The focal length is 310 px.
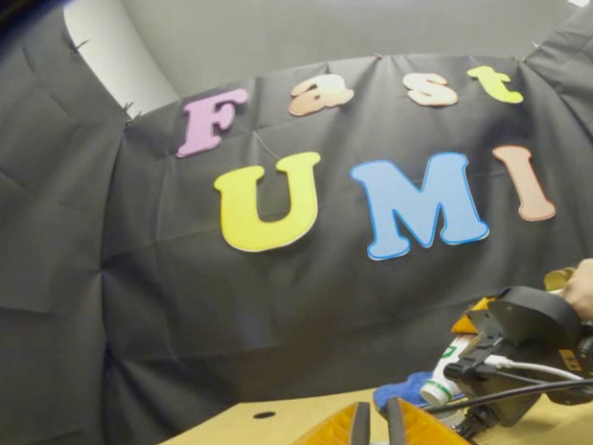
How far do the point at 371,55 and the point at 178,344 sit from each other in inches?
65.49

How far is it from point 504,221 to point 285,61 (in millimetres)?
1394

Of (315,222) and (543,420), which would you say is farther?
(315,222)

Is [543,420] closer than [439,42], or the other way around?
[543,420]

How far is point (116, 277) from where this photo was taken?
901 mm

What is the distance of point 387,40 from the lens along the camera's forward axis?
130.6cm

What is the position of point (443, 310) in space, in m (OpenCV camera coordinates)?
(0.391, 0.266, 0.736)

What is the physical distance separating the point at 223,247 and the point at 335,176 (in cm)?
41.3

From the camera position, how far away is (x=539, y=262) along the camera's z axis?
71.2 centimetres

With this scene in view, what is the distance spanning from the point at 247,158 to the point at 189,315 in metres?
0.590

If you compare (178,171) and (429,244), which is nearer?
(429,244)

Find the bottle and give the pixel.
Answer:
[440, 384]

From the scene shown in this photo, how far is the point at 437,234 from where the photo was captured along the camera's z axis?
809 mm

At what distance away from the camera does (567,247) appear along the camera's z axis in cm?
69.7

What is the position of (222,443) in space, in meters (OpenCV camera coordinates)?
(-0.189, 0.475, 0.455)

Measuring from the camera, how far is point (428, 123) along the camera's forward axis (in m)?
0.963

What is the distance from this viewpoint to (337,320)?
0.795m

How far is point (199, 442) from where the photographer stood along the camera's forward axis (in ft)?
1.525
